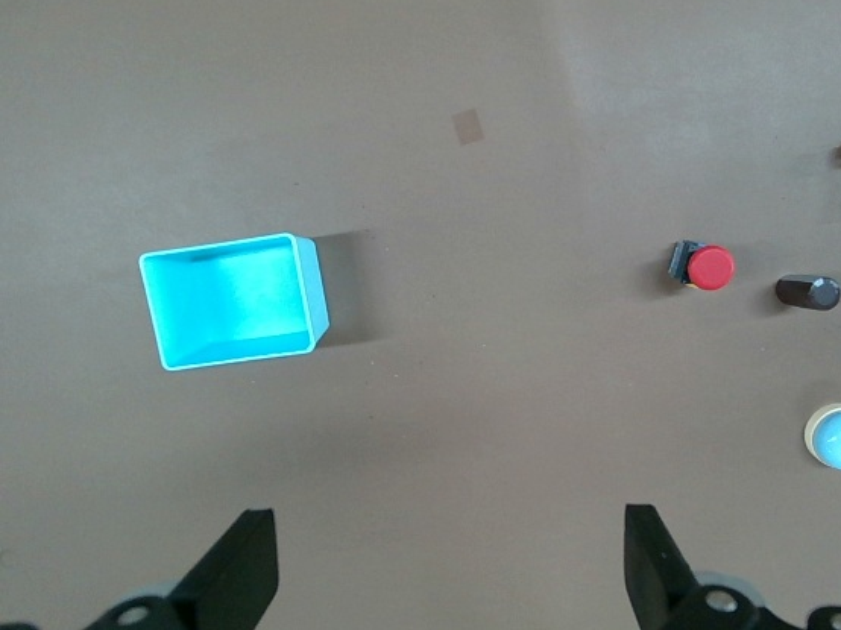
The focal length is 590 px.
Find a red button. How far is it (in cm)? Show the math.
Position in the image: (709, 264)
Edges: (688, 267), (733, 267)
Apparent size = 733 - 688 = 45 px
Actual size ~ 3.9 cm
Distance = focal length * actual size / apparent size = 590 * 3.9 / 45 = 51.1 cm
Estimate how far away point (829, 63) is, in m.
0.542
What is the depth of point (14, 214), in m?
0.587
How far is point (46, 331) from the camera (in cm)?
60.3
